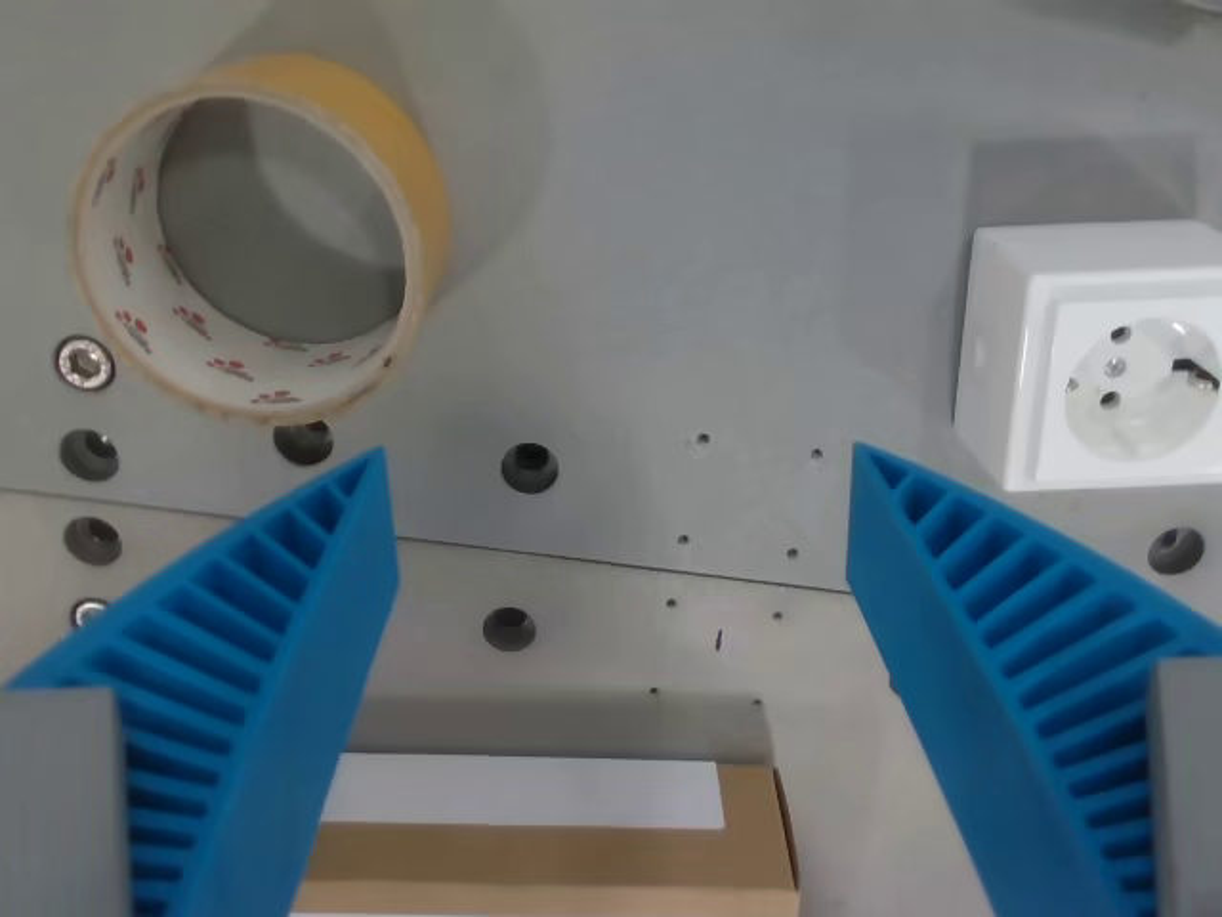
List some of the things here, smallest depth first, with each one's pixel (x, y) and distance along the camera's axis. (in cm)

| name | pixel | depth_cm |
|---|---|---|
| yellow tape roll | [146, 308] | 30.7 |
| white power socket | [1091, 358] | 31.1 |
| brown cardboard box | [741, 868] | 36.4 |

